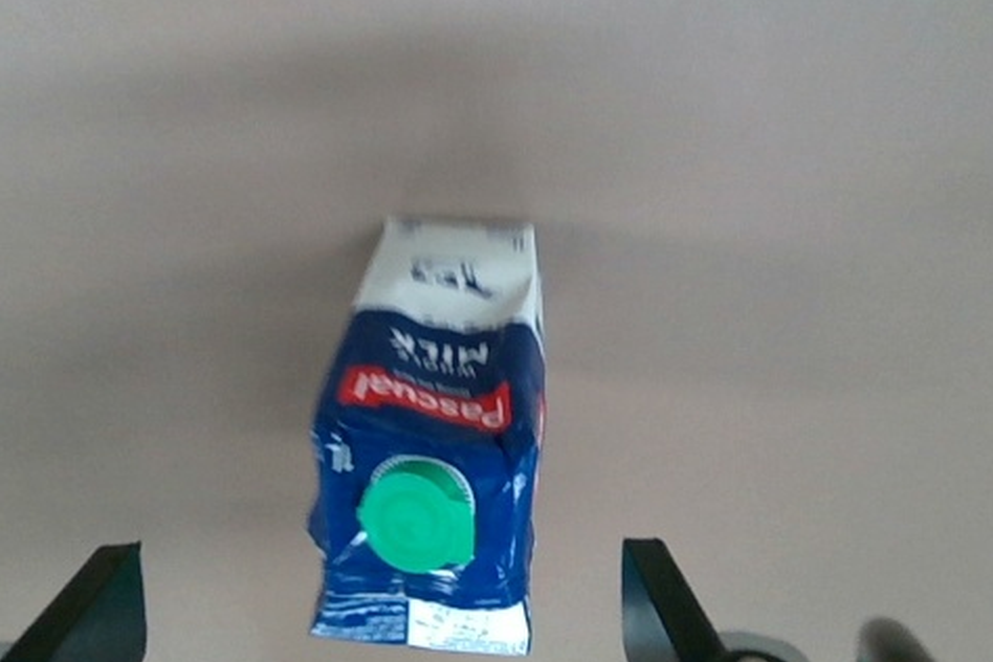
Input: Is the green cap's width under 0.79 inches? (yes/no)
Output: no
